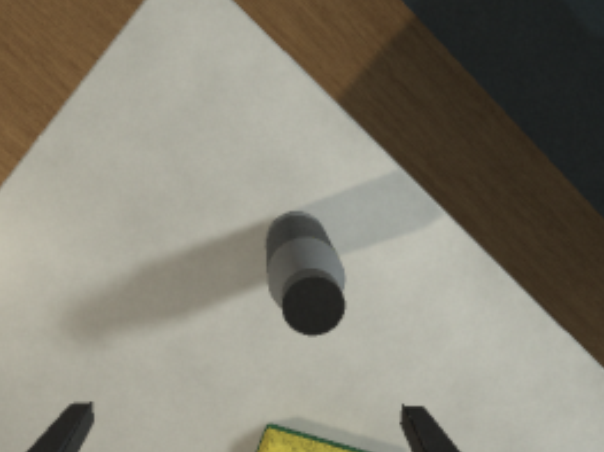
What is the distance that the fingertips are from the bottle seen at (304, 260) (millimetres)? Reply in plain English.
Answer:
The distance from the fingertips to the bottle seen at (304, 260) is 110 millimetres.
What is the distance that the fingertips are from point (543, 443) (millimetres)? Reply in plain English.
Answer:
The distance from the fingertips to point (543, 443) is 346 millimetres.
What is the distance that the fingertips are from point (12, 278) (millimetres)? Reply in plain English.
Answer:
The distance from the fingertips to point (12, 278) is 271 millimetres.
